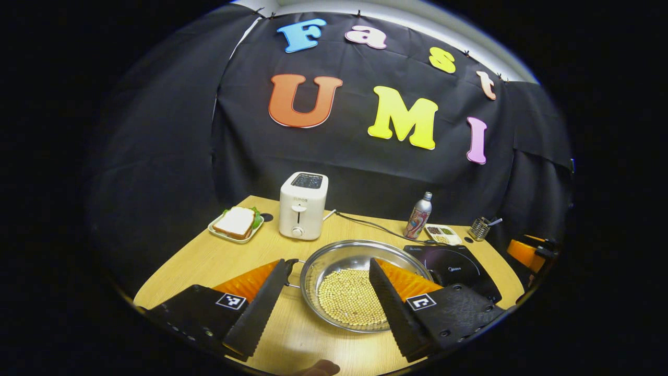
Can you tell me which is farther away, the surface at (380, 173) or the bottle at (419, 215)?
surface at (380, 173)
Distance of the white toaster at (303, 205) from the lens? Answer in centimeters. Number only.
39.8
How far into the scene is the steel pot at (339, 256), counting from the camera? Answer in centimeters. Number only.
34.9
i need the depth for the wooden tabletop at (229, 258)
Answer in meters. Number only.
0.306
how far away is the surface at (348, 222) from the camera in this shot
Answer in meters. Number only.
0.570
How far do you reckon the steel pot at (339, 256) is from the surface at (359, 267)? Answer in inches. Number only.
2.4
